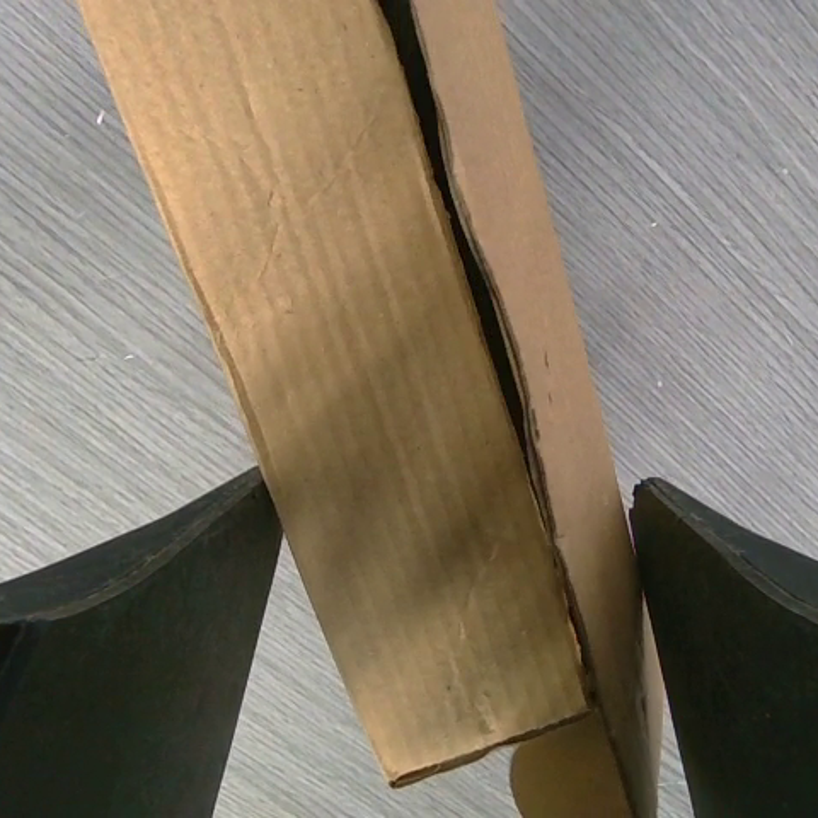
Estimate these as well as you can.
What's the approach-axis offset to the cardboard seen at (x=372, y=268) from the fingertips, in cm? Moving straight along its axis, the tool tip reaches the level of the cardboard seen at (x=372, y=268) after 1.2 centimeters.
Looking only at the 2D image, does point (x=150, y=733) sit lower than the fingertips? Yes.
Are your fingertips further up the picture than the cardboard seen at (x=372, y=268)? No.
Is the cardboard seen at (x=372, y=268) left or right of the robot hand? To grasp the cardboard seen at (x=372, y=268), the jaws have to slide left.
